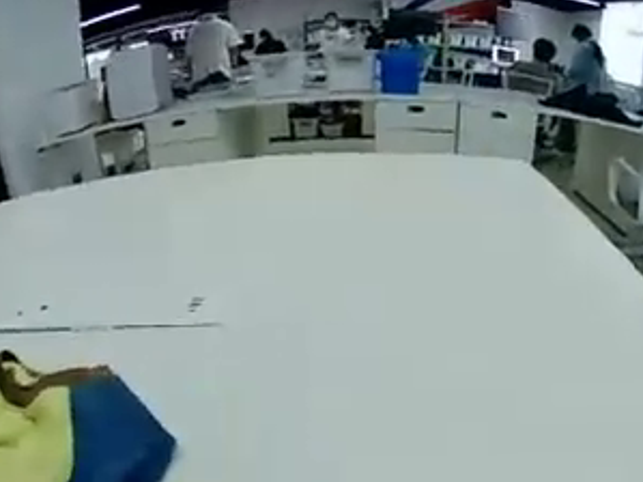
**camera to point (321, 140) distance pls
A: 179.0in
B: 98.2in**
A

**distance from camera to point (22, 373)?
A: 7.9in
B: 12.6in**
B

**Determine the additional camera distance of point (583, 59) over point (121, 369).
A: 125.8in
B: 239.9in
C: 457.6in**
A

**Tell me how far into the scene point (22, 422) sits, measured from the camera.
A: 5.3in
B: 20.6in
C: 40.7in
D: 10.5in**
D

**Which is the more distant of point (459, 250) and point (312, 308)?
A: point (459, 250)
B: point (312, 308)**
A

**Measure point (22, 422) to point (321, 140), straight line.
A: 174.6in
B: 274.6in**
A

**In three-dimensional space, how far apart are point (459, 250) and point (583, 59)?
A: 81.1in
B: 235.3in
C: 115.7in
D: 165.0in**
D

